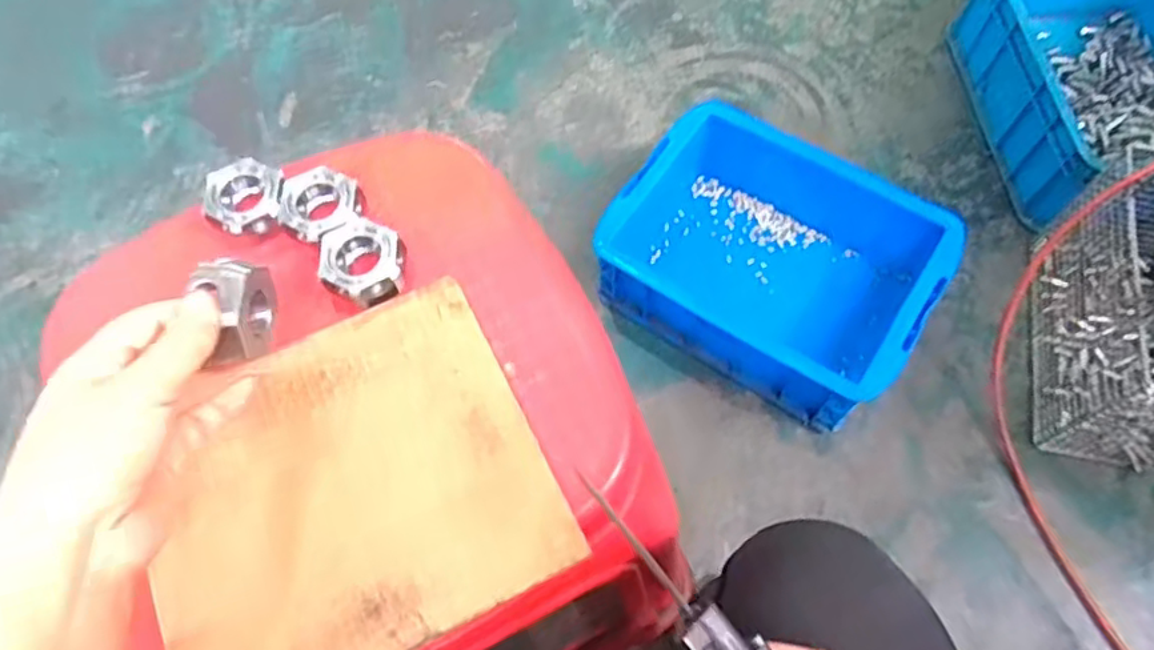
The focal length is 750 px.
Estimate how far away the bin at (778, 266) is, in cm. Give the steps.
Endpoints: (629, 181), (919, 340)
Physical span ≈ 41.2 cm
Span in the image = √((919 - 629)² + (340 - 181)²) = 331 px
Depth = focal length · physical span / span in the image = 750 · 41.2 / 331 = 93.4 cm
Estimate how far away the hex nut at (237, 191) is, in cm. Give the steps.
Endpoints: (202, 196), (279, 196)
Physical span ≈ 4.5 cm
Span in the image = 279 - 202 = 77 px
Depth = focal length · physical span / span in the image = 750 · 4.5 / 77 = 43.8 cm
